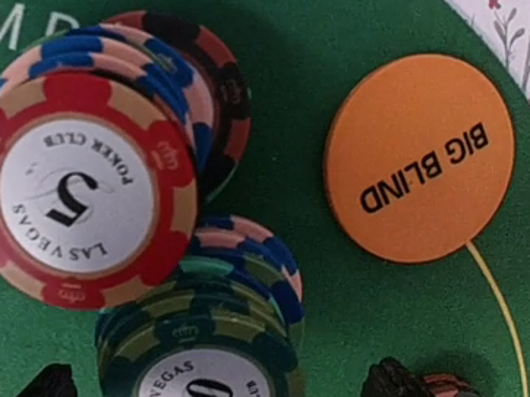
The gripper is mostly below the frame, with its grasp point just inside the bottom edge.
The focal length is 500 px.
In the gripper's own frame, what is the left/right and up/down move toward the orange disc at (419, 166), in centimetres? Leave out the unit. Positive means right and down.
(4.5, -3.6)
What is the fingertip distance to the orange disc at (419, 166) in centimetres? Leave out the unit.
6.5
